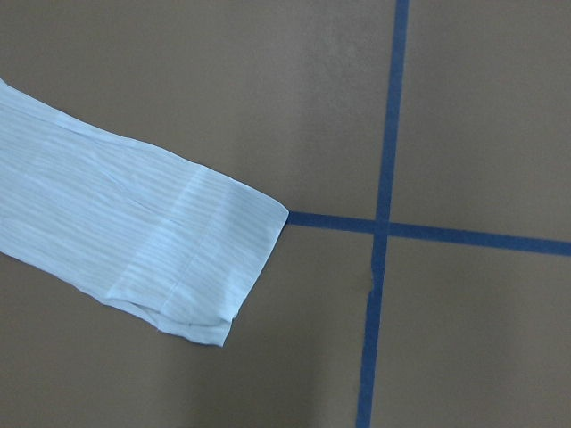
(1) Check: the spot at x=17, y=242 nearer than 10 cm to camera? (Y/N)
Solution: N
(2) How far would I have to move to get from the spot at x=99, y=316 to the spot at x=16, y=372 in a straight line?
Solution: 7.3 cm
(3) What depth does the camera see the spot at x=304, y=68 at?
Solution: 31.8 cm
